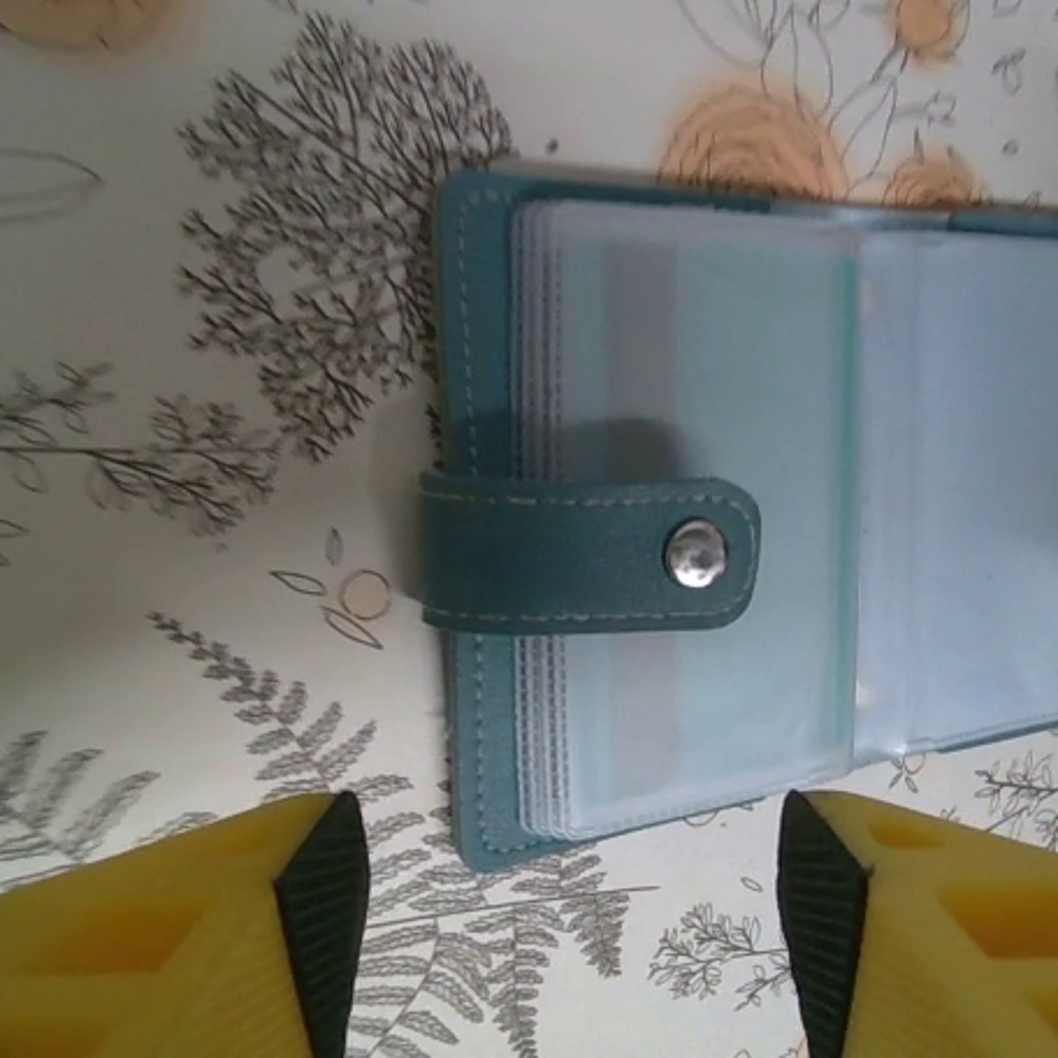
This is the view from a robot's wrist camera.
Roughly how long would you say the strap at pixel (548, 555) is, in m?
I'd say 0.048 metres.

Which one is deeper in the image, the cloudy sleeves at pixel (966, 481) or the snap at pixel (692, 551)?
the cloudy sleeves

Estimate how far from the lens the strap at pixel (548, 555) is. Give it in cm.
Its depth is about 12.1 centimetres.

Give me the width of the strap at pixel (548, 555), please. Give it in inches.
The strap at pixel (548, 555): about 0.8 inches.

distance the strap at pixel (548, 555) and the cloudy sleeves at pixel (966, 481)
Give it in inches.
About 3.6 inches apart.

